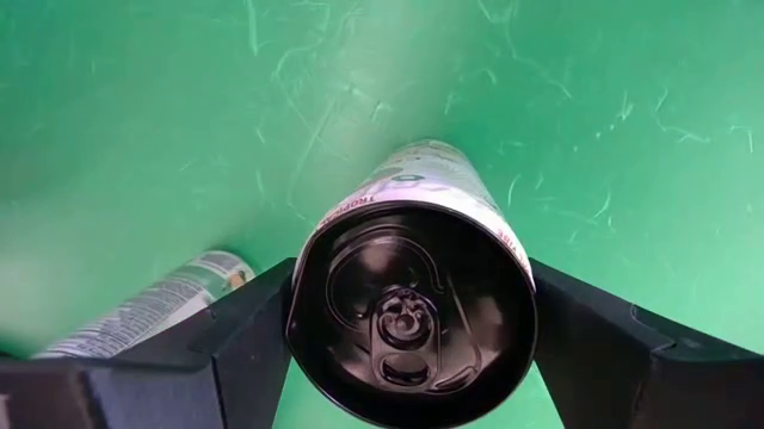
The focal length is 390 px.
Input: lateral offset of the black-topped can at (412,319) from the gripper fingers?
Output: left: 0.4 centimetres
